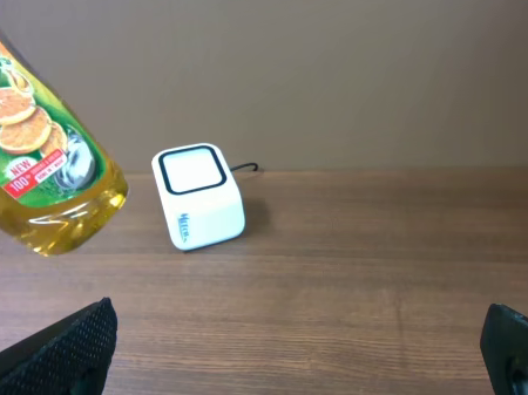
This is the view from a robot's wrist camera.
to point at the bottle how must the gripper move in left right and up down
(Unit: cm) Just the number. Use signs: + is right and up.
-12.2, +1.4

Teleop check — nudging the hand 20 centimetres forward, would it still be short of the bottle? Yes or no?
no

